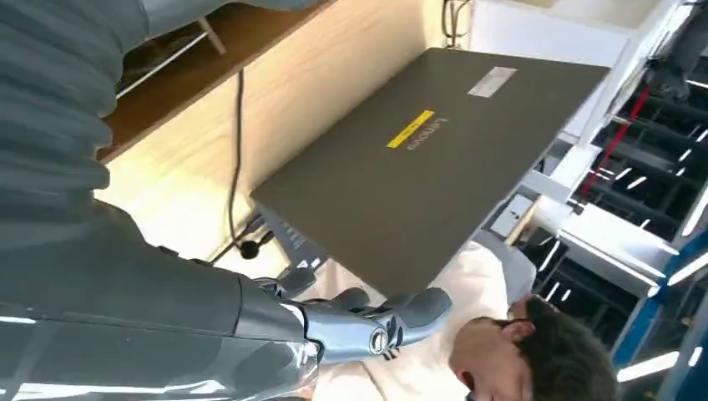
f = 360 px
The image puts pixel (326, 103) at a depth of 46.1 centimeters.
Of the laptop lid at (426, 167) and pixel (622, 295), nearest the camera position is the laptop lid at (426, 167).
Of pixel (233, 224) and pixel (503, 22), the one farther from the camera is pixel (503, 22).
